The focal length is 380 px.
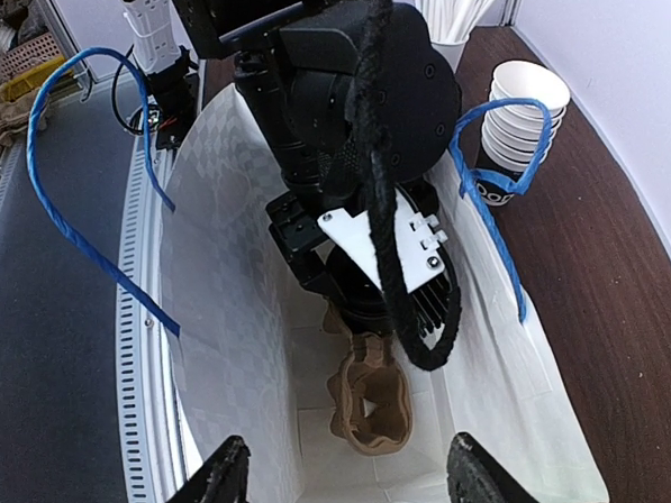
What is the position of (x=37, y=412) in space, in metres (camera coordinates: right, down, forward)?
(-0.417, 0.224, 0.387)

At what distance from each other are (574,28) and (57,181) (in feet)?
3.420

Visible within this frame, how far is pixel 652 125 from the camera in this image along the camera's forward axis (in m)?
0.458

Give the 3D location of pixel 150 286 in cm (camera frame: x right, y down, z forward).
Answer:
(-24.9, 4.7, 47.1)

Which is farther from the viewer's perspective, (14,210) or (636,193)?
(14,210)

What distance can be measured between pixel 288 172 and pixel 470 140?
43.3cm

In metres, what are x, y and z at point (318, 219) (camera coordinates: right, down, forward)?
(-0.010, -0.020, 0.237)

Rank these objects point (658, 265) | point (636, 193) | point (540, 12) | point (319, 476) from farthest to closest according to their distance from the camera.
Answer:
point (540, 12)
point (636, 193)
point (658, 265)
point (319, 476)

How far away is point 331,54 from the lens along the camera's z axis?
13.1 centimetres

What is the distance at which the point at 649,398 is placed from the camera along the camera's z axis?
1.187 feet

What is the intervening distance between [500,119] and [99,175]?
624 millimetres

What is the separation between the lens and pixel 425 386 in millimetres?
396

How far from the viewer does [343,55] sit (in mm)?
127

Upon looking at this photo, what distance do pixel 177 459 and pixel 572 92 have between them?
915 millimetres

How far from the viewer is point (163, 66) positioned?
0.485 metres

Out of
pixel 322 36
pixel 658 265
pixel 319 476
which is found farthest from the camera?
pixel 658 265

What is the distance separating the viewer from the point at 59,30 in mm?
559

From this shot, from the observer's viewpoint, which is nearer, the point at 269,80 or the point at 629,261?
the point at 269,80

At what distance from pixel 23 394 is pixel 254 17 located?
57.7 centimetres

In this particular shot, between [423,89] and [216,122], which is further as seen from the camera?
[216,122]

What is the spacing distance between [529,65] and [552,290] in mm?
283

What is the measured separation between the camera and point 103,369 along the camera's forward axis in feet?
1.371

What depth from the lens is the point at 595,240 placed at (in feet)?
1.546
